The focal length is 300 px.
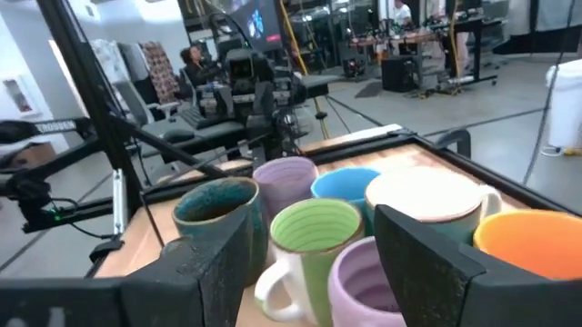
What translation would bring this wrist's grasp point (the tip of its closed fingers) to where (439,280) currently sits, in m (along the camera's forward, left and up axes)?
(-0.042, -0.024, -0.008)

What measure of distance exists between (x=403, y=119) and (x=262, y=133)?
327.5cm

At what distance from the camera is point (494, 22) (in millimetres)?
4323

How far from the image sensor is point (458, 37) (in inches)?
172.28

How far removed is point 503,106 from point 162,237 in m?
3.959

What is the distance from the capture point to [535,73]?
4.366 m

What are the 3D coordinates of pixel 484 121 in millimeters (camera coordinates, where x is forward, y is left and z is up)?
(3067, -2052, 462)

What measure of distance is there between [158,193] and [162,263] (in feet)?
2.479

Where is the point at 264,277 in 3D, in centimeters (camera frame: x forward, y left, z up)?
(24.7, 2.1, -9.5)

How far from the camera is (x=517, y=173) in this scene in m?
2.084

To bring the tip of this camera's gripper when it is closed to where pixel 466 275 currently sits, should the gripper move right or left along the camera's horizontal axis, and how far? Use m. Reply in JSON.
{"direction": "right", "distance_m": 0.025}

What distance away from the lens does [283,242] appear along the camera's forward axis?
301mm

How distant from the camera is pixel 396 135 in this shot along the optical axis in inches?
32.08

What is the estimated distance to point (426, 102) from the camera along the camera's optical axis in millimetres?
4096

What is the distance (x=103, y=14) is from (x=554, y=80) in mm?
5272

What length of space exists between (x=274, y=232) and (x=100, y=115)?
0.571 m

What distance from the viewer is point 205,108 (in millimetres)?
578

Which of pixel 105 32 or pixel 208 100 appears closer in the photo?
pixel 208 100

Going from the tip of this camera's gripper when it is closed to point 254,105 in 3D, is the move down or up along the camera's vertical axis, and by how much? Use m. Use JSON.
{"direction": "up", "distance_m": 0.127}

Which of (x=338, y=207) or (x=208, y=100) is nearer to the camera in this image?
(x=338, y=207)

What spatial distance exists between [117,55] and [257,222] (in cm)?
439.6

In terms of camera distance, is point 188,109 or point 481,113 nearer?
point 188,109

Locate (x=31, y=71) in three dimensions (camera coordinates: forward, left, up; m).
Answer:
(3.836, 3.386, 1.237)

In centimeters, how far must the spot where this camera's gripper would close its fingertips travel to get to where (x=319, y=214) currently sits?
20.1

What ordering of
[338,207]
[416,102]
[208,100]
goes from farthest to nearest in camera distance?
1. [416,102]
2. [208,100]
3. [338,207]

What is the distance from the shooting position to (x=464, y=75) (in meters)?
4.506

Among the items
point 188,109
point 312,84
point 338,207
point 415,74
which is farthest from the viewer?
point 415,74
